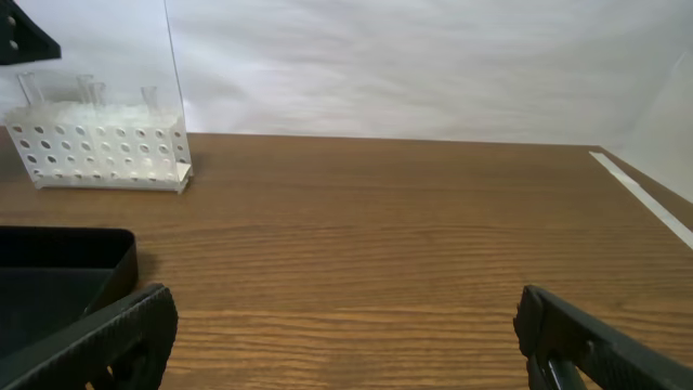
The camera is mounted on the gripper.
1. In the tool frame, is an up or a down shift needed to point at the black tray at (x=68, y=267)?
down
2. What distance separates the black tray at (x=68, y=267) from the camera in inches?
13.0
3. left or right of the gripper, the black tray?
left
